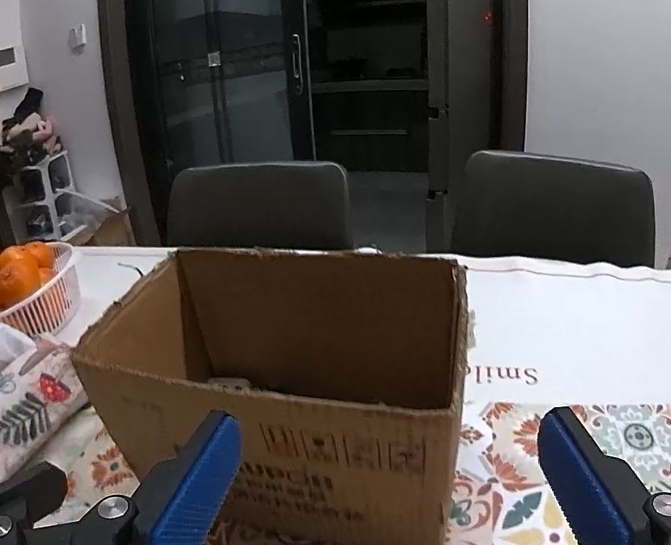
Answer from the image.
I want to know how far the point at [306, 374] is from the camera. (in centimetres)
38.3 cm or so.
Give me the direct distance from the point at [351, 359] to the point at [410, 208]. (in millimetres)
About 2461 mm apart.
